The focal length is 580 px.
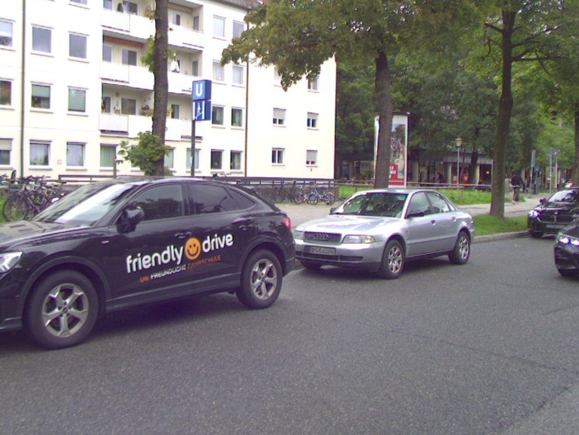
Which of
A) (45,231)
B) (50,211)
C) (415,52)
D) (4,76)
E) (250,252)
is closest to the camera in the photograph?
(45,231)

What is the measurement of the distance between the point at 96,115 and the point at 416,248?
2564cm

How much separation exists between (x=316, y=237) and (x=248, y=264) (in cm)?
286

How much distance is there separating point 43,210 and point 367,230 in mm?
5003

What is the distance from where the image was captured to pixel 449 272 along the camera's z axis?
1057 cm

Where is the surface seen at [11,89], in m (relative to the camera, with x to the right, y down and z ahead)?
(-14.05, -6.18, 27.55)

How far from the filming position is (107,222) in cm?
547

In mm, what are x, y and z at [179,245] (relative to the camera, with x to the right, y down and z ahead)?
(-1159, 288, 6100)

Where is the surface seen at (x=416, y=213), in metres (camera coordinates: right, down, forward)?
(2.07, -0.08, 10.31)

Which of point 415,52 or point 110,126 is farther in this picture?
point 110,126

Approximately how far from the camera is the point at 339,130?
5389cm

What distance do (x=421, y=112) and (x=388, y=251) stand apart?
49871 millimetres

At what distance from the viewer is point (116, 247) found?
18.3 ft

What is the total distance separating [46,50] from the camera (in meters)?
28.9

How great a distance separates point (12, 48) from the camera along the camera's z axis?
27.4m

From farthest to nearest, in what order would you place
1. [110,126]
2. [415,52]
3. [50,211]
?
[110,126]
[415,52]
[50,211]

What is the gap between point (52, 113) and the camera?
1158 inches

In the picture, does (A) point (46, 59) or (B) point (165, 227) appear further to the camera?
(A) point (46, 59)

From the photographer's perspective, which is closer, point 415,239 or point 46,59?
point 415,239

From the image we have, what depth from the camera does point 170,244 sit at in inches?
236

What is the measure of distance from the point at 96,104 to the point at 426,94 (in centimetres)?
3150

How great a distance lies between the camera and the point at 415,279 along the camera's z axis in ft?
31.0

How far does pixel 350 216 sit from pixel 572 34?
1194 cm
